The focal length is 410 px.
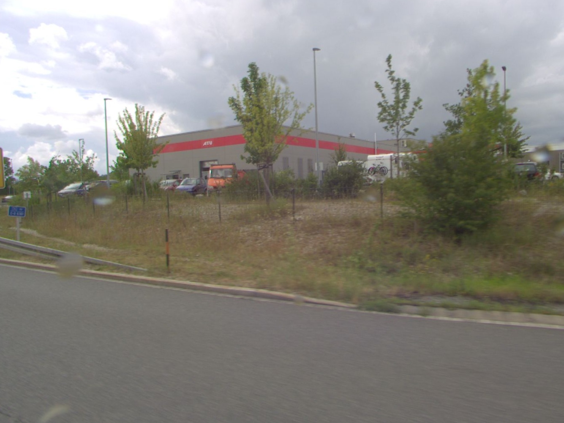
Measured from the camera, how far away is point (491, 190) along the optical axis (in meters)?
9.46

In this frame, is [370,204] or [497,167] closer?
[497,167]

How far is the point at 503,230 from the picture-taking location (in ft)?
31.2

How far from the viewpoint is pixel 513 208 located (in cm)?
1197

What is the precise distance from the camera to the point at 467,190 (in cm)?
1047

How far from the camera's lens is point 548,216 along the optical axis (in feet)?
31.9

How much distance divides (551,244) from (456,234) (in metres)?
2.20

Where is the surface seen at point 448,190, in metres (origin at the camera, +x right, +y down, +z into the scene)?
(4.23, -0.52, 10.22)

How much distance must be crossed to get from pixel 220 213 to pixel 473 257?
10724 millimetres

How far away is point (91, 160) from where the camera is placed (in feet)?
105

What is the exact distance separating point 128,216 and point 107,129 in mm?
17925

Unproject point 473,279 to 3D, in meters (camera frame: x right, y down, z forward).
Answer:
(3.38, 1.17, 7.07)

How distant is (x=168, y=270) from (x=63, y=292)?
6.43 ft

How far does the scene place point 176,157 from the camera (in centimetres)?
5349

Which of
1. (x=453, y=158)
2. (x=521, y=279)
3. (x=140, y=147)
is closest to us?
(x=521, y=279)

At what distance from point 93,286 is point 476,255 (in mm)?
8106

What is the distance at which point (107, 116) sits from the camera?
112ft

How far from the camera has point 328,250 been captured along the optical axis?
10.5m

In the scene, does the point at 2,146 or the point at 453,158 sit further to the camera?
the point at 2,146

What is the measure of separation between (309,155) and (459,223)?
141ft

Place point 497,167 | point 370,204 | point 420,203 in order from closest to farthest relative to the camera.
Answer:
1. point 497,167
2. point 420,203
3. point 370,204

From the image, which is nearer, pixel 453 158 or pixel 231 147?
pixel 453 158

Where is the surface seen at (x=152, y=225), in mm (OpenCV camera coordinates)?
(-5044, 512, 16817)
